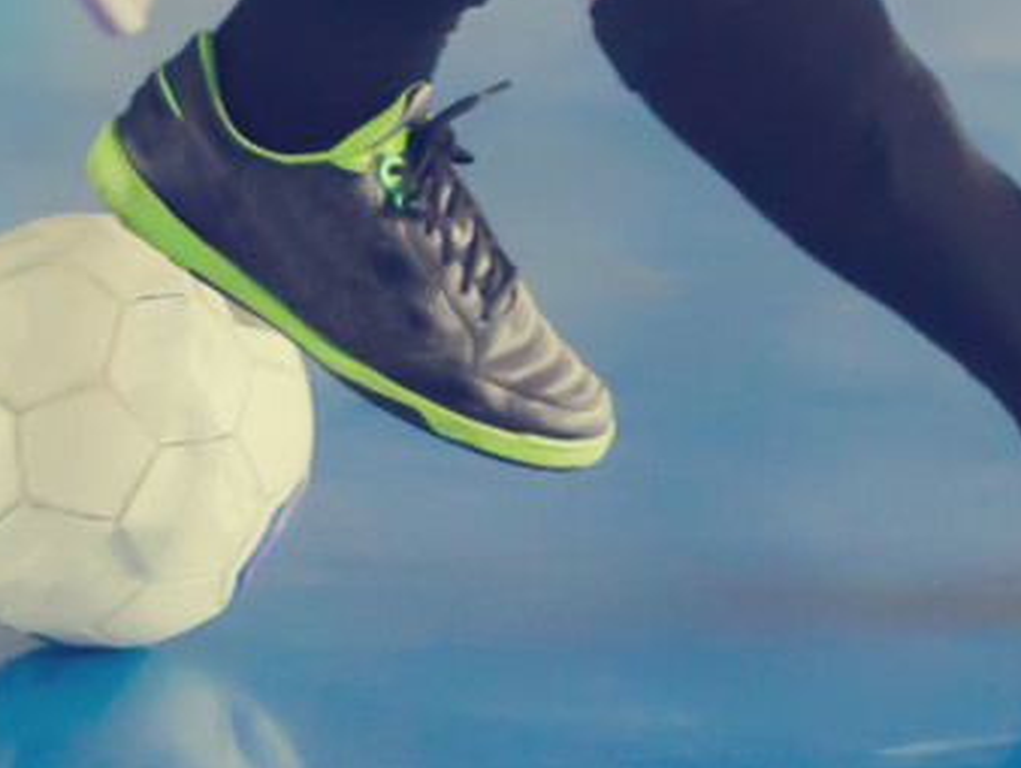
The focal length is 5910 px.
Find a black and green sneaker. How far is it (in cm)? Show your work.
Pixel: (360, 261)
Edge pixels: (131, 107), (608, 433)
Span in the image = sqrt((608 - 131)^2 + (433 - 107)^2) = 578 px
Real span: about 26.5 cm
Distance from the camera = focal length * real span / span in the image = 5910 * 26.5 / 578 = 271.0 cm
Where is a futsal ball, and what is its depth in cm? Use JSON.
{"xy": [92, 433], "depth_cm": 274.9}
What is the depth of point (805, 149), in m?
2.808
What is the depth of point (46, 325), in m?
2.792
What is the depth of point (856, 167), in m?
2.811
